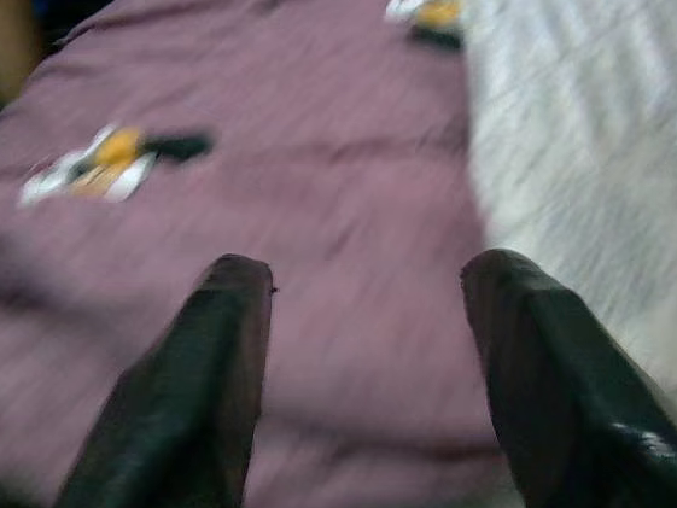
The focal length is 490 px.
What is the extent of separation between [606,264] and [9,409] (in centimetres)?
28.8

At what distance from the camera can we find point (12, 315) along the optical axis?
241mm

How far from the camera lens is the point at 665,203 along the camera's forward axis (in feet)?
0.86

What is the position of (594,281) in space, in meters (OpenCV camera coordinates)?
(0.123, 0.013, 0.238)

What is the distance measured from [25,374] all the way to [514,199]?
0.27m

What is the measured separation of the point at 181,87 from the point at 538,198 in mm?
290

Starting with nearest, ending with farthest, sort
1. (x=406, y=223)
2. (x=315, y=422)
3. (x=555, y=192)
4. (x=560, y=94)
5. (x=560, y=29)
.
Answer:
(x=315, y=422) < (x=406, y=223) < (x=555, y=192) < (x=560, y=94) < (x=560, y=29)

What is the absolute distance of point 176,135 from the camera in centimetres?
34.2

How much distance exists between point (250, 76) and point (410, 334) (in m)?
0.29

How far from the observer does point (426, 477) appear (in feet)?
0.65

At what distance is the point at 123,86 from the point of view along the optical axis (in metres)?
0.42

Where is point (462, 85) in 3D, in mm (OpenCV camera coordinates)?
(91, -123, 355)

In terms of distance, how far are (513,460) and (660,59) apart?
38.0 centimetres

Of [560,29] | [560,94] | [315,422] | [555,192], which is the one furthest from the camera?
[560,29]

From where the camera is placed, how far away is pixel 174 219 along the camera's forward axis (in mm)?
263

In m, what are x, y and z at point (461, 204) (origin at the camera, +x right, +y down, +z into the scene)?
(0.064, -0.026, 0.257)

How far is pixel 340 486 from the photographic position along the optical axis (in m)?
0.19

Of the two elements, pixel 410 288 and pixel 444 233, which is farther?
pixel 444 233

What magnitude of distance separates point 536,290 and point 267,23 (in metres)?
0.45

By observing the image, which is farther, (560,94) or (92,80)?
(92,80)

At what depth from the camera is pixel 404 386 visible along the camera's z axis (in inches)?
7.03

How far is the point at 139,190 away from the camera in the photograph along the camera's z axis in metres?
0.30

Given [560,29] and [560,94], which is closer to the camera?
[560,94]
